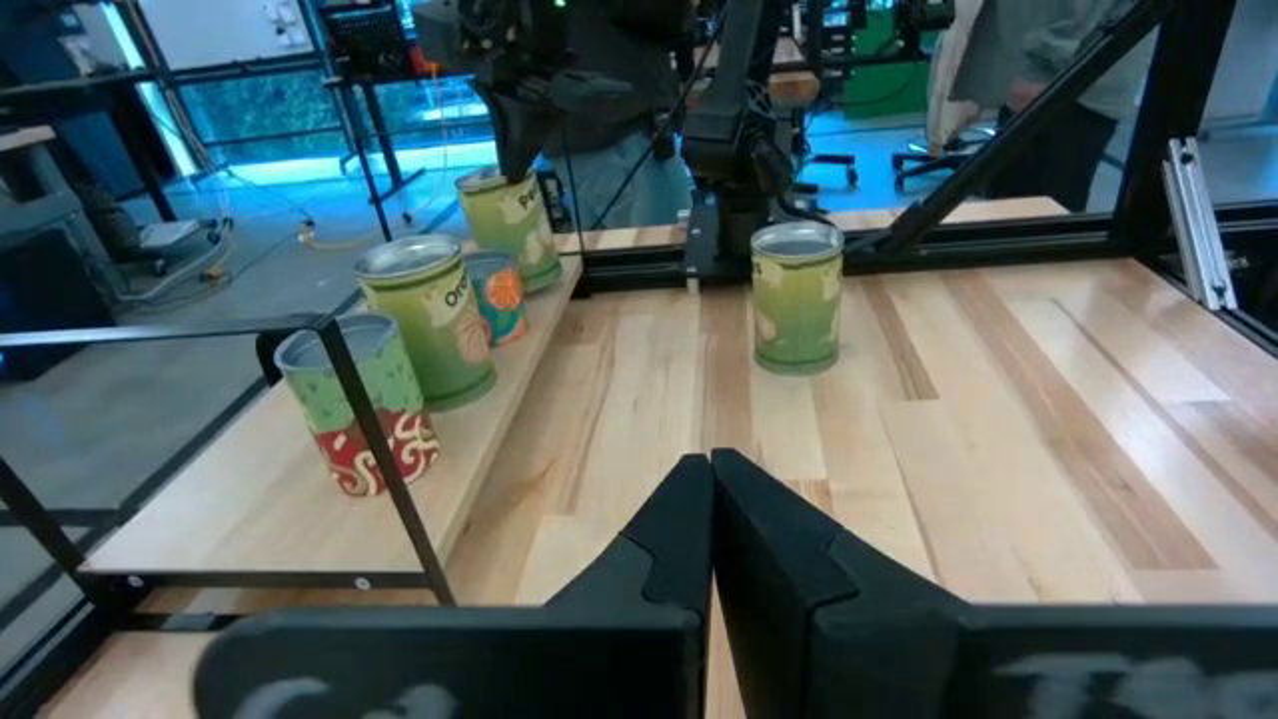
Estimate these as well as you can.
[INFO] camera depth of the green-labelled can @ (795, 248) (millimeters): 472
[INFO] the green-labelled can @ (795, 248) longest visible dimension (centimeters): 11.5
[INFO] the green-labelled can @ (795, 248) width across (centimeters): 6.3
